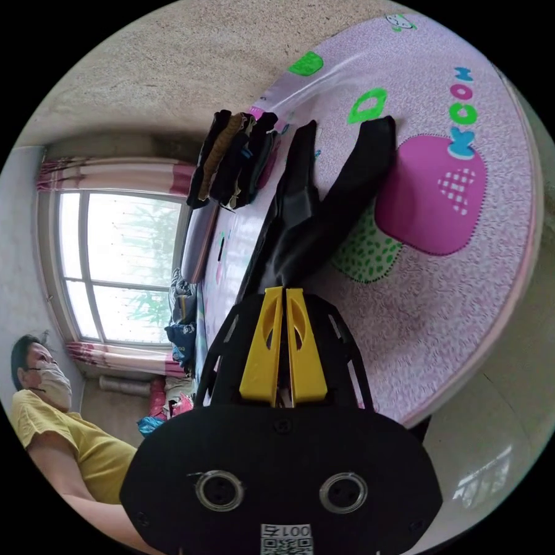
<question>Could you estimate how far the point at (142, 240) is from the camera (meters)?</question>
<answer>2.033 meters</answer>
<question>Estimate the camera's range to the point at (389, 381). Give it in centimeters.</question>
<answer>12.2 centimeters</answer>
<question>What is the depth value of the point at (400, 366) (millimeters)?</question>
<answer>118 millimeters</answer>
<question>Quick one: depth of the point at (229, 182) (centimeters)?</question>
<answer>51.5 centimeters</answer>
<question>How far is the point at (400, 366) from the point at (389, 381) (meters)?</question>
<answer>0.018 meters</answer>
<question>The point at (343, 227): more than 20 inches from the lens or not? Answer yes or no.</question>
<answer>No</answer>
